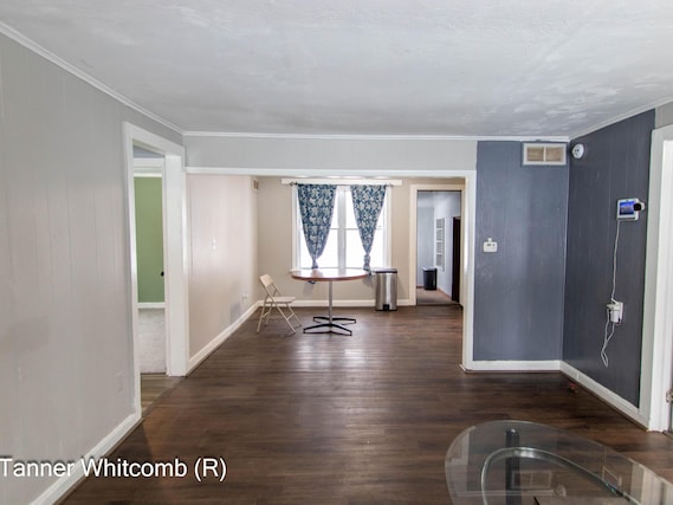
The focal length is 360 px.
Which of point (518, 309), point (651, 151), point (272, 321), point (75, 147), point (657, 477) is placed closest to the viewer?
point (657, 477)

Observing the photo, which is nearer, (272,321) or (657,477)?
(657,477)

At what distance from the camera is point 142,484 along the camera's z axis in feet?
6.93

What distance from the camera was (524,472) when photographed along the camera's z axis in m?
1.69

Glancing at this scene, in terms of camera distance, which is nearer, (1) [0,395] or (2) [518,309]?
(1) [0,395]

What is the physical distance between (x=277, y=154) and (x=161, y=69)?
59.0 inches

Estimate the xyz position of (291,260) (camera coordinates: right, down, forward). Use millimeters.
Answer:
(-807, 151, 6676)

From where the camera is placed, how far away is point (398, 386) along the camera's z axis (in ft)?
10.8

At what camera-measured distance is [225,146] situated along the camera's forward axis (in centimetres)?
356

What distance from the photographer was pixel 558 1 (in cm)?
138

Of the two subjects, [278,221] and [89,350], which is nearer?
[89,350]

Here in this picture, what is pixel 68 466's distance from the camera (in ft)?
6.74

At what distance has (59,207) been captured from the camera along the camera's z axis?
2.01 meters

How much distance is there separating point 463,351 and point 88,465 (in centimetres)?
326

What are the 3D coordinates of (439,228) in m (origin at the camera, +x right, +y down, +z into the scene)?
(2.49, -0.57, 8.68)

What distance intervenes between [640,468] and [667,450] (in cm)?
100

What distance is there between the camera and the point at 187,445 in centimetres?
246

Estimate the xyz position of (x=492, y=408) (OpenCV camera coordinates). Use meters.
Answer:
(1.25, 1.25, 2.86)

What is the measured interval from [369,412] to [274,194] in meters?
4.59

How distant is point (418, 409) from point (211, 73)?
9.07 ft

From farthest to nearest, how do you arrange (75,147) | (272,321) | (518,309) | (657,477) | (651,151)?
(272,321), (518,309), (651,151), (75,147), (657,477)

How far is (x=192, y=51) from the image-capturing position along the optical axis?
1883 mm

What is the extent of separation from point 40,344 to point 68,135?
3.69 feet
